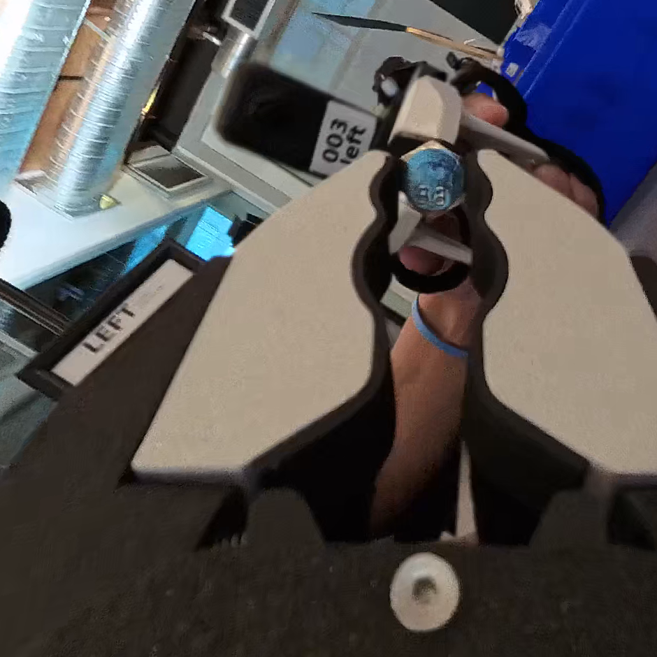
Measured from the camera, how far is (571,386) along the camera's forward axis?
7.1 centimetres

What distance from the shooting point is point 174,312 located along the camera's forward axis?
9.0 cm

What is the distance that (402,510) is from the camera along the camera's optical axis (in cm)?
45.3

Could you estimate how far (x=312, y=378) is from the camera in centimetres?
7.8

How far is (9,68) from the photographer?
2.828m

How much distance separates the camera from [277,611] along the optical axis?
0.056 meters

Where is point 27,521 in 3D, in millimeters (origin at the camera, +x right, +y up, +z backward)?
(-29, -18, -70)

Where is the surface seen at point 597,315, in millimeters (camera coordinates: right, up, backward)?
(39, 2, -78)

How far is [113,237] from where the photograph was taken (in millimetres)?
4036

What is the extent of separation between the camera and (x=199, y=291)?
93 mm

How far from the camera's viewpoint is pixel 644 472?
62mm

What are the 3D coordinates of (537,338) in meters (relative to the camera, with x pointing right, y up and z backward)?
(0.030, -0.001, -0.077)
